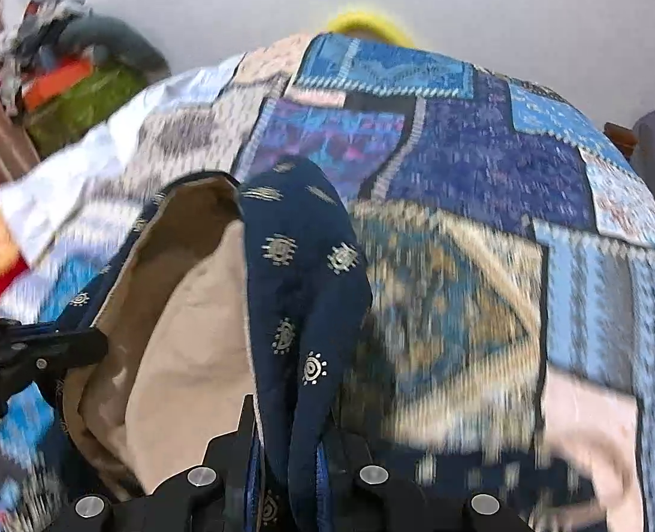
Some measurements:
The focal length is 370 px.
pixel column 534, row 458 distance from viewpoint: 154 mm
measured depth of pixel column 538, row 334: 213 mm
distance pixel column 538, row 334 to pixel column 474, row 351: 52 mm
Euclidean distance pixel column 534, row 458 to pixel column 135, row 524: 189 mm
real distance pixel column 379, row 185 to pixel column 433, row 389: 184 mm
pixel column 388, row 344 range from camera: 222 mm
pixel column 474, row 351 depth value: 209 mm
